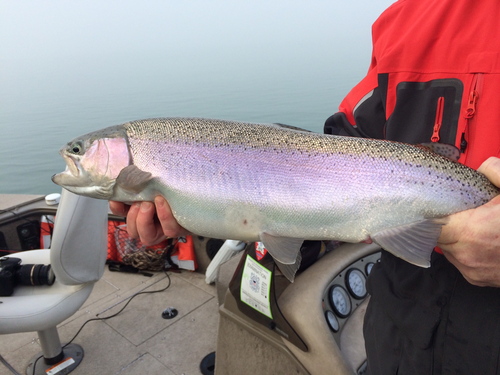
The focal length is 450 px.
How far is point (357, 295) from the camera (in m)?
1.305
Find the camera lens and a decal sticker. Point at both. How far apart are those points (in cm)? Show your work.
Camera lens: at (35, 275), depth ≈ 150.7 cm
Decal sticker: at (256, 286), depth ≈ 120.3 cm
Gap in the image plane ≈ 73.2 cm
Depth gap = 150.7 - 120.3 = 30.4 cm
Distance = √(gap in the image plane² + depth gap²) = √(73.2² + 30.4²) = 79.3 cm
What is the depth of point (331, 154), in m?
0.922
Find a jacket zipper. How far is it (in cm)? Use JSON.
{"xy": [471, 113], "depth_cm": 79.1}
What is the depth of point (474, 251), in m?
0.730
